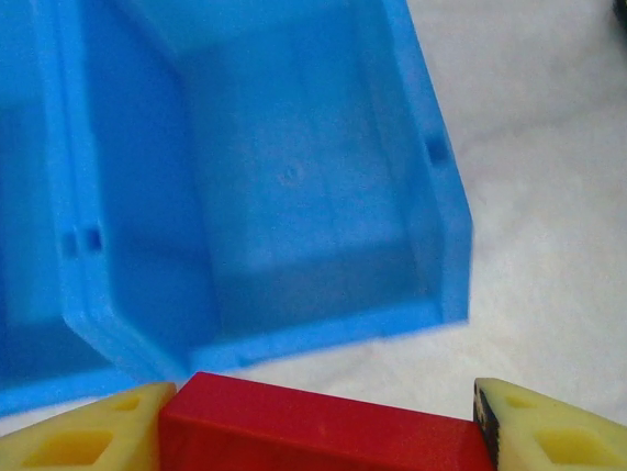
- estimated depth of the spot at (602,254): 9.8 in
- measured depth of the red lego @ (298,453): 2.8 in
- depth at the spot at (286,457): 2.8 in
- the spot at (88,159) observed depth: 7.1 in
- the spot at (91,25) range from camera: 8.1 in
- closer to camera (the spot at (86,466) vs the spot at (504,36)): the spot at (86,466)
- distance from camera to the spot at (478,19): 11.3 in
